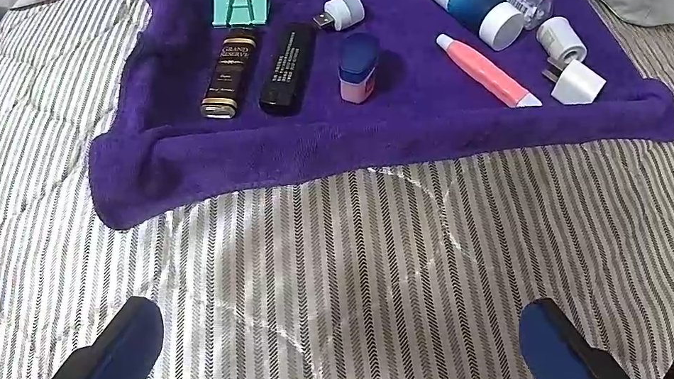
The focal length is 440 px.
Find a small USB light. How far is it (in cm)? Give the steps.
Position in the image: (345, 11)
Edges: (315, 23), (363, 5)
Size in pixels = sqrt((363 - 315)^2 + (23 - 5)^2) = 51 px
Real size ≈ 3.7 cm
Depth = focal length * real size / size in pixels = 440 * 3.7 / 51 = 31.9 cm
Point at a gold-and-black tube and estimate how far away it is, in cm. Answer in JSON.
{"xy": [228, 72], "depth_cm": 27.2}
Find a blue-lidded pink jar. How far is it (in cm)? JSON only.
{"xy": [357, 68], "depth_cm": 24.4}
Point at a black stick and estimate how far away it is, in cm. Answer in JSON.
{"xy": [287, 68], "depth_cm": 27.3}
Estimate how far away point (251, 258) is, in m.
0.223
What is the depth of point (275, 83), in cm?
26.6
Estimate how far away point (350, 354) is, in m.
0.198
